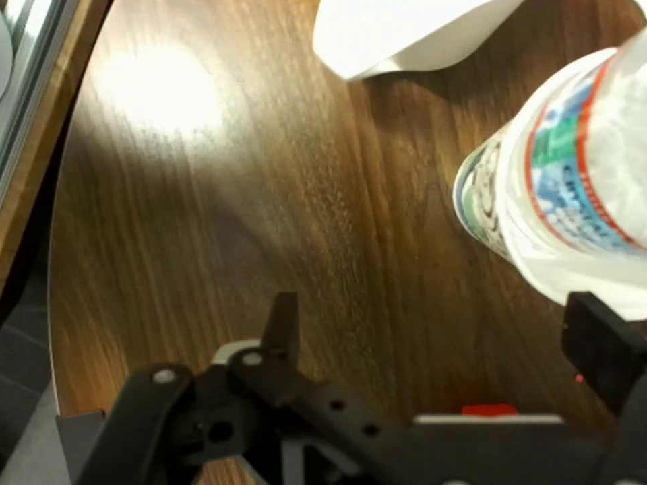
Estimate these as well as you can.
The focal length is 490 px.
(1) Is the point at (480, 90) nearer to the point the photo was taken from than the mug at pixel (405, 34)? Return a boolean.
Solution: false
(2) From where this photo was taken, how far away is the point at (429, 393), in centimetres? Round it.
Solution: 29 cm
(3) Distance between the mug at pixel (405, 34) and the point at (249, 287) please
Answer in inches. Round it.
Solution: 6 in
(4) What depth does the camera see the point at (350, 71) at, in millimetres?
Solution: 195 mm
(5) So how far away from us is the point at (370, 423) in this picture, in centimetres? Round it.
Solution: 9 cm
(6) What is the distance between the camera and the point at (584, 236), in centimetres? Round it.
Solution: 14 cm
